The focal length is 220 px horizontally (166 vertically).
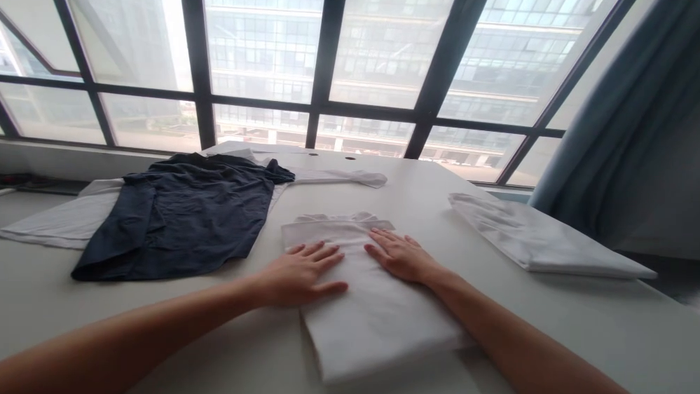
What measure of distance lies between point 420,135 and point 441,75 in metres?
0.52

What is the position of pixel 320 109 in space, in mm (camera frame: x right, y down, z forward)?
(-206, -821, 1491)

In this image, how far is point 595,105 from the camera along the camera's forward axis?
67.37 inches

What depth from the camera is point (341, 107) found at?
1.54 meters

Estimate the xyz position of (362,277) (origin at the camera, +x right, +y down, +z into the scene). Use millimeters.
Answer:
(16, 167, 385)

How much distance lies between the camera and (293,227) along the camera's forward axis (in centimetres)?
46.8

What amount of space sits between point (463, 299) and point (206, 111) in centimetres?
191.3

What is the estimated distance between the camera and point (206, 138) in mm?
1584

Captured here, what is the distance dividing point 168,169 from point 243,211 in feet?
1.27

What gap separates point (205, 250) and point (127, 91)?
1.96 meters

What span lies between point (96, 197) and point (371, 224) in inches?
25.99

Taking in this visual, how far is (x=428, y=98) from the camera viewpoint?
156.2cm

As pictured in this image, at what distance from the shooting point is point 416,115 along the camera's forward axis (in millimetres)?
1619

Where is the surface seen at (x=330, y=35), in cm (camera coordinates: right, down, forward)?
(-11.4, -133.7, 124.2)

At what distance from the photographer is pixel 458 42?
1.36 m

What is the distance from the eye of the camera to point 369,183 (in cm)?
84.0

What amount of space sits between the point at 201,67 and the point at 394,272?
186.5cm

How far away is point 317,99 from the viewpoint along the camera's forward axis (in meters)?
1.46
